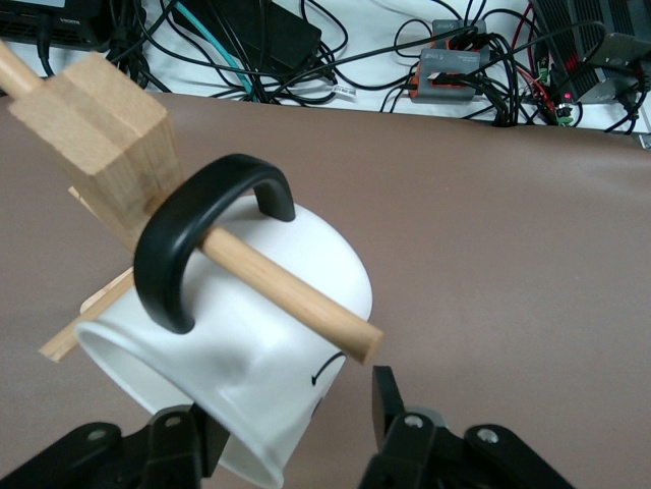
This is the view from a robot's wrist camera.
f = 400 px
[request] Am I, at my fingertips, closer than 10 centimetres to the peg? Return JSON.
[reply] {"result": true}
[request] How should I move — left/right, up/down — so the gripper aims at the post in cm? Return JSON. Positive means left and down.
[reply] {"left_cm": 4, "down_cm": -10}
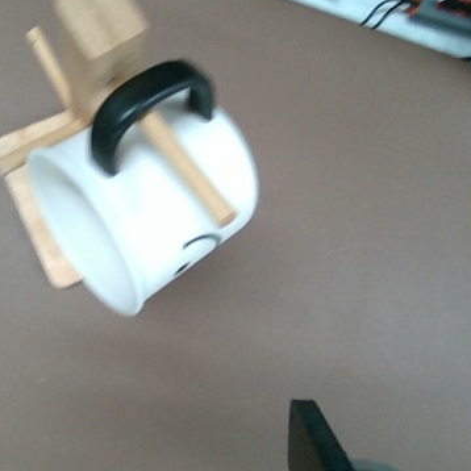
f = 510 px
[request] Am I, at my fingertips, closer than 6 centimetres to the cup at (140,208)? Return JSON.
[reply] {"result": false}
